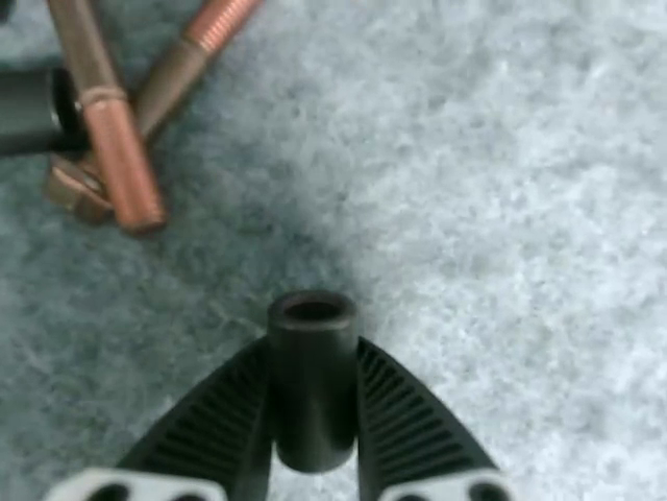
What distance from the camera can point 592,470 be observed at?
126 mm

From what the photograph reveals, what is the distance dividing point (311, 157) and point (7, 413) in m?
0.093

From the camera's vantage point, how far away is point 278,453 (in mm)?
106

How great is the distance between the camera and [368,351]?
113mm

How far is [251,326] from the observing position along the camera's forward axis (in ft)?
0.378

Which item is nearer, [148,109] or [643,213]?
[148,109]

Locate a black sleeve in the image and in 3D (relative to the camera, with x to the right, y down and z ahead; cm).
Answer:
[310,418], at (-0.8, 3.6, 10.0)

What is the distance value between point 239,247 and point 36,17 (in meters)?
0.070

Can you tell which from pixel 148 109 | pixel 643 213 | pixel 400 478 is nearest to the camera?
pixel 400 478

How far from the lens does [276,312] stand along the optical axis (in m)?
0.099

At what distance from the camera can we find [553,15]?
12.3 cm

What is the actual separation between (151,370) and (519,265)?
3.76 inches

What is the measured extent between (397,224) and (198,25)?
0.214ft

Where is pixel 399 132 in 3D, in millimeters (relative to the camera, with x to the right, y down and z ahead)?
(13, -30, 119)

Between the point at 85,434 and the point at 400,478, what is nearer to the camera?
the point at 400,478

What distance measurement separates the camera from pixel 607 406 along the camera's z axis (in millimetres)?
127

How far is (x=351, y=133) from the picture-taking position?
0.117 metres

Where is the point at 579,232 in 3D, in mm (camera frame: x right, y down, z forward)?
(62, -5, 125)
